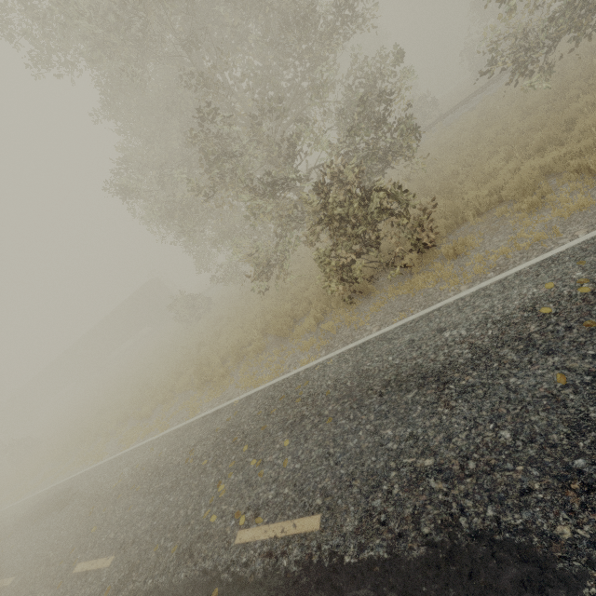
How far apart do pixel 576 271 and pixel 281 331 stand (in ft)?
24.2

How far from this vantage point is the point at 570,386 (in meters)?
3.23

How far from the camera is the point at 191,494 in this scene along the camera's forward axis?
600 centimetres

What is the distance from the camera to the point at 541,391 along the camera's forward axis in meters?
3.37

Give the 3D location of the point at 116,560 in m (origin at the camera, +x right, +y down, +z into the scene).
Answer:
(-3.55, 5.13, 5.84)

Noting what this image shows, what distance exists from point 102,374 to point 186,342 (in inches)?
914

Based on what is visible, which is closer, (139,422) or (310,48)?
(310,48)

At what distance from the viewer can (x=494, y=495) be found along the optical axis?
2.88 m

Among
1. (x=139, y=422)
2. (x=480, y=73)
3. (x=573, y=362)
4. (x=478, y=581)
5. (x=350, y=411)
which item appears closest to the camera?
(x=478, y=581)

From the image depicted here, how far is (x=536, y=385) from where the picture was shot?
3.46 meters

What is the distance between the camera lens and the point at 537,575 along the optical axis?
2326mm

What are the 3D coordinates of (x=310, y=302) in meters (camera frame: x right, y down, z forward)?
(0.49, 0.16, 11.69)

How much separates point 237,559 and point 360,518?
200 cm

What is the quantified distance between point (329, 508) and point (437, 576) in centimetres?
147

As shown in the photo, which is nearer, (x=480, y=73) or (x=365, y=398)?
(x=365, y=398)

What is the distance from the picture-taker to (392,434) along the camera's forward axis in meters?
4.16

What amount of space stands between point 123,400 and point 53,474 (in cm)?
436

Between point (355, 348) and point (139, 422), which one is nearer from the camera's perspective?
point (355, 348)

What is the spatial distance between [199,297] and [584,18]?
75.7 ft

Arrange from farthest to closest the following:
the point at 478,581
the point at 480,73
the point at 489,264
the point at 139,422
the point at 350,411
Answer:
the point at 139,422, the point at 480,73, the point at 489,264, the point at 350,411, the point at 478,581

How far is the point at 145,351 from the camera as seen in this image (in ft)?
92.0

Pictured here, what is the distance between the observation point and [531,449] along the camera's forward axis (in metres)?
3.00

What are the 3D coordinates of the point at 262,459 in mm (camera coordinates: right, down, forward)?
(-660, 2976, 5488)
